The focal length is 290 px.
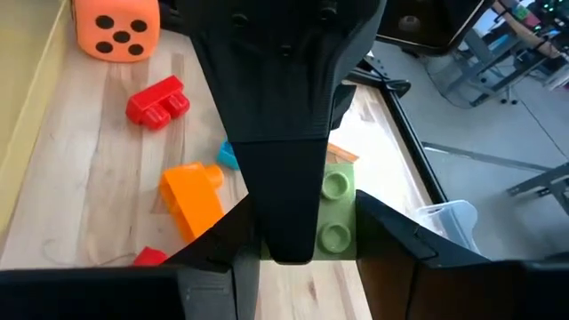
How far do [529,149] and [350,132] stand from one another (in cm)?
394.6

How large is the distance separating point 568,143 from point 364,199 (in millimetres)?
5139

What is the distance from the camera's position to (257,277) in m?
0.089

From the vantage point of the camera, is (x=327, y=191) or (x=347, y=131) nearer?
(x=327, y=191)

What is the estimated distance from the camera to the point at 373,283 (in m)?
0.080

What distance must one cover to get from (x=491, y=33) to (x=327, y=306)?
11.603 ft

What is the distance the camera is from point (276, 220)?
8.4cm

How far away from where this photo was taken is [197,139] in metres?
0.342

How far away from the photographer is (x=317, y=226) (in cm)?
9.3

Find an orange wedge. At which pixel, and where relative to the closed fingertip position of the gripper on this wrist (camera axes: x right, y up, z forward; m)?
(192, 197), offset (-0.094, -0.018, 0.158)

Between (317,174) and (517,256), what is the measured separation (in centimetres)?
272.9

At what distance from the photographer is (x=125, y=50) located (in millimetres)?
336

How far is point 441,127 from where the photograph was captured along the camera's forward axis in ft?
8.679

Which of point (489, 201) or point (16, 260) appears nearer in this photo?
point (16, 260)

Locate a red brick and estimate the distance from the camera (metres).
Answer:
(159, 100), 0.309 metres

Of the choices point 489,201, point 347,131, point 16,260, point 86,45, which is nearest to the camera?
point 16,260

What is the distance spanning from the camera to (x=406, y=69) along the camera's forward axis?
3006 millimetres

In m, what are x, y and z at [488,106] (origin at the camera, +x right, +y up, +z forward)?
(2.510, 0.640, 3.503)

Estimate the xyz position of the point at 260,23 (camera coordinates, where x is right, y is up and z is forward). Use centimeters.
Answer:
(-0.6, 3.7, 8.0)
